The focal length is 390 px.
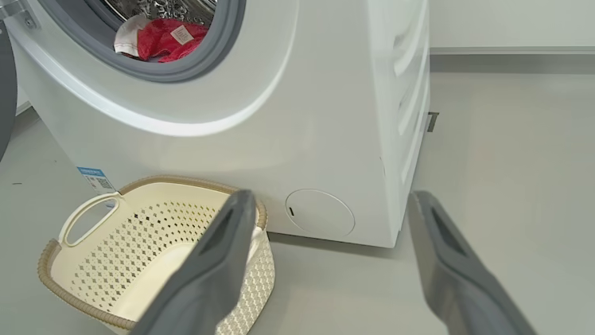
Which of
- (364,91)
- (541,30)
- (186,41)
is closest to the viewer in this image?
(364,91)

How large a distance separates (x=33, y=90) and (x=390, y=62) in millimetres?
545

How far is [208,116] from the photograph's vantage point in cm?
55.1

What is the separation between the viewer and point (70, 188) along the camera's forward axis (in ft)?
3.27

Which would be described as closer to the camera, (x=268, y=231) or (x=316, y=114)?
(x=316, y=114)

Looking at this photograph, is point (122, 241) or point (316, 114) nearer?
point (316, 114)

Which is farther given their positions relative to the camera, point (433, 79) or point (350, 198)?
point (433, 79)

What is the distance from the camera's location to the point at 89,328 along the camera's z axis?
0.60m

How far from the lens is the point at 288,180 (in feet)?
1.79

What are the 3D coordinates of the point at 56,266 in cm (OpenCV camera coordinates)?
(-33.0, 13.4, 53.1)

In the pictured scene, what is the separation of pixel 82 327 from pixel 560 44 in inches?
41.03

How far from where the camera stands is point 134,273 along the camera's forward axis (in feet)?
2.11

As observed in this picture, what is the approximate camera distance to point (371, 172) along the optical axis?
487 mm

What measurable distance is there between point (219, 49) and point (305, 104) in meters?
0.12

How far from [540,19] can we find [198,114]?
710mm

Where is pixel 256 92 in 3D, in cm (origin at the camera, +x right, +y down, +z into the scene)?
(-5.2, -9.3, 49.5)

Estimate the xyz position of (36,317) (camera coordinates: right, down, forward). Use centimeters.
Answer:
(-44.0, 25.2, 64.5)

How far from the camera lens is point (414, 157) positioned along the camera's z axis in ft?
2.23

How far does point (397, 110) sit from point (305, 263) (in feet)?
0.88

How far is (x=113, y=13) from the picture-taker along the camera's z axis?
1.973ft

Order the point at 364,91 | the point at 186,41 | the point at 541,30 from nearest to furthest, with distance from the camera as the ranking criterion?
the point at 364,91, the point at 186,41, the point at 541,30

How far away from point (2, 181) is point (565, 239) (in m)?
1.33

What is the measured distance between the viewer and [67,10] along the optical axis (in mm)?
525
